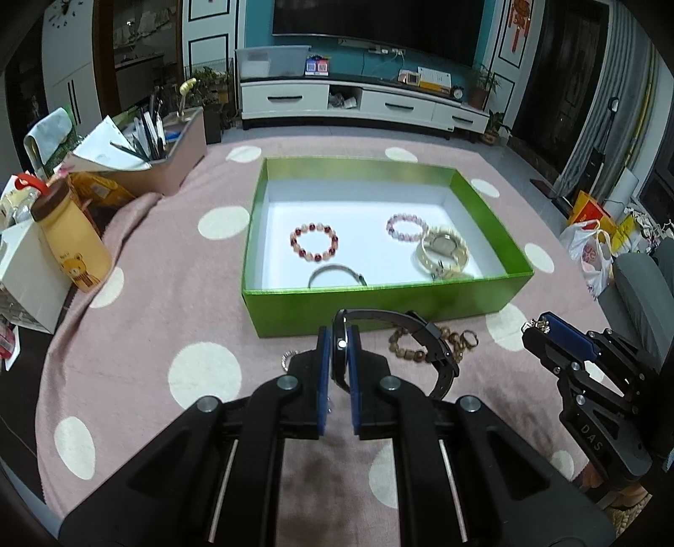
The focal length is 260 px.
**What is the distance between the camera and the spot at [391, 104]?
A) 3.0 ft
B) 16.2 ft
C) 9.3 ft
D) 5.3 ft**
D

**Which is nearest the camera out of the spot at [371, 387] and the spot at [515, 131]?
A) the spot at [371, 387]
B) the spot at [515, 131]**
A

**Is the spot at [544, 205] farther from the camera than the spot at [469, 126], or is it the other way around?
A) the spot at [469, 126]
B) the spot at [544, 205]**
A

